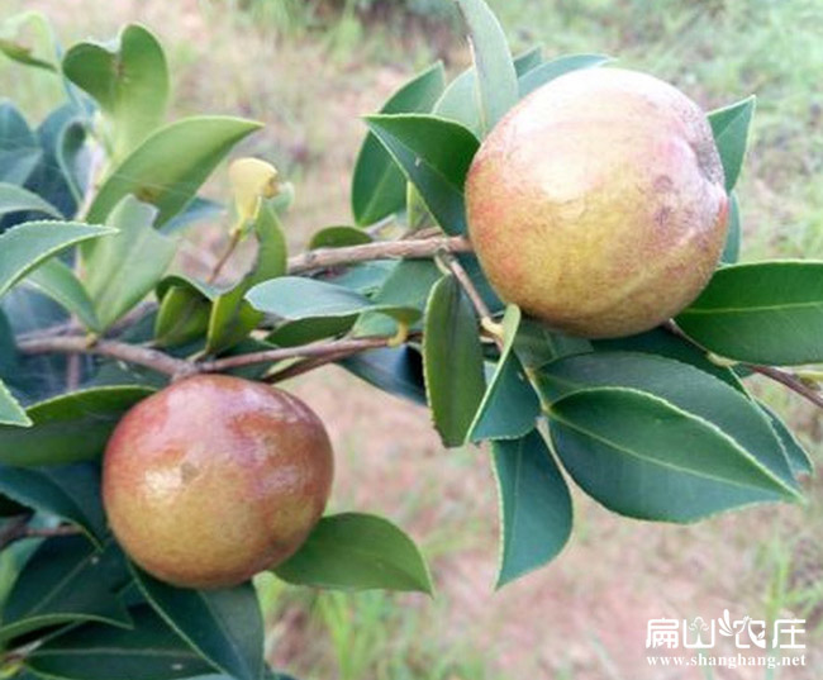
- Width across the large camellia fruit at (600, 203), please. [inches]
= 1.8
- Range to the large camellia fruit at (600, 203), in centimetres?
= 30.9
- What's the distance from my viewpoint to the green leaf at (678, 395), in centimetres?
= 32.9
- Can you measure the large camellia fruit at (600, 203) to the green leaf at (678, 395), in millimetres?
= 43
